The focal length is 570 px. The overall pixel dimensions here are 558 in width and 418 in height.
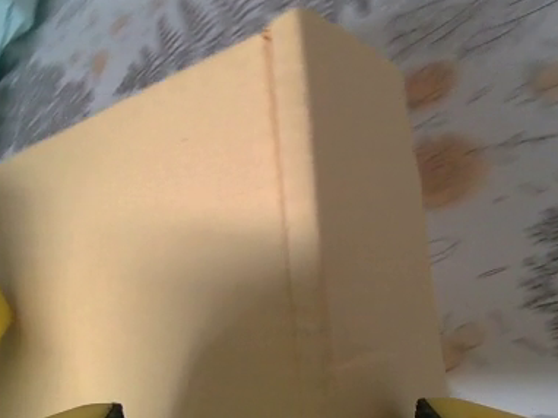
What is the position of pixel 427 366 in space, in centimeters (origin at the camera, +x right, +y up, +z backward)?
(2.7, -2.9, -10.6)

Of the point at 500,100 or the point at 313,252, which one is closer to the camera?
the point at 313,252

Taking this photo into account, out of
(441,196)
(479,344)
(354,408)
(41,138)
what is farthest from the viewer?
(41,138)

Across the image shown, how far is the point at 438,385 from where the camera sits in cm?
10.8

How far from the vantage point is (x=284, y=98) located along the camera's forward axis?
0.090m

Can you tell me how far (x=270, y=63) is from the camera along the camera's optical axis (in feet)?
0.300

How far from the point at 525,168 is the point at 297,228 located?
14.3cm

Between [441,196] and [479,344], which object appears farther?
[441,196]

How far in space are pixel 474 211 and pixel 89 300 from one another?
0.463 ft

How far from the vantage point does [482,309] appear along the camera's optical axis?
0.634 ft

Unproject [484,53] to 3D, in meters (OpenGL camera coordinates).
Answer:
(0.080, 0.061, -0.225)

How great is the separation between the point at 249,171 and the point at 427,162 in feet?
0.468

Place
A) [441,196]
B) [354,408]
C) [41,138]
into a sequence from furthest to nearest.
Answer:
[41,138] > [441,196] > [354,408]

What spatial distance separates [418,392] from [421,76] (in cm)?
16.3

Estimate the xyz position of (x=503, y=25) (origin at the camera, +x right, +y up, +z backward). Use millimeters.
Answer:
(88, 72, -224)

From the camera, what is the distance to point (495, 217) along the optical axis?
0.201 meters

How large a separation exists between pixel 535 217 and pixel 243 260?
138 mm

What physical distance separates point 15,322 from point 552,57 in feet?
0.652

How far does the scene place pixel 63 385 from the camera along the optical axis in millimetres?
123

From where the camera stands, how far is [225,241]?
0.313ft

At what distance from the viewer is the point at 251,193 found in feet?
0.303

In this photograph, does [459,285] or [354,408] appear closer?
[354,408]

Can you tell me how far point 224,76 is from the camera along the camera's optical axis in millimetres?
97
